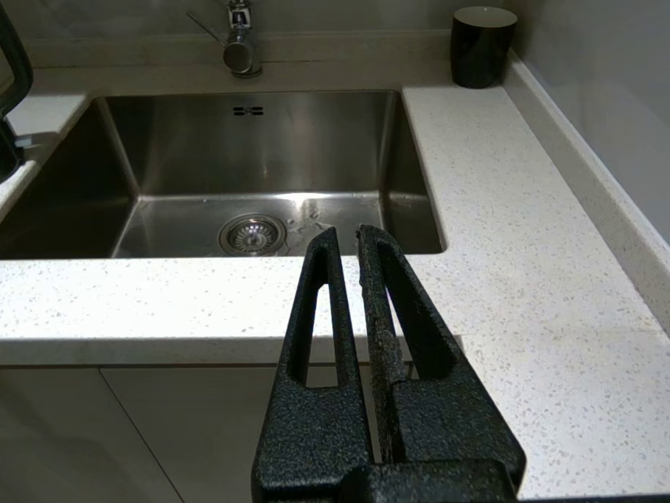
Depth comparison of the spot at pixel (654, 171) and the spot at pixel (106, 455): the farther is the spot at pixel (106, 455).
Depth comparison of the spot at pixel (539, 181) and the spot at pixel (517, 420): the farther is the spot at pixel (539, 181).
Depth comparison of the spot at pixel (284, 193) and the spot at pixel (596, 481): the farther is the spot at pixel (284, 193).
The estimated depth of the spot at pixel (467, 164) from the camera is 59.0 cm.
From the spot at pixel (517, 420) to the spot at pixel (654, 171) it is 26.4 cm.
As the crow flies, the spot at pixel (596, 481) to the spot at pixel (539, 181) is 34.4 cm.
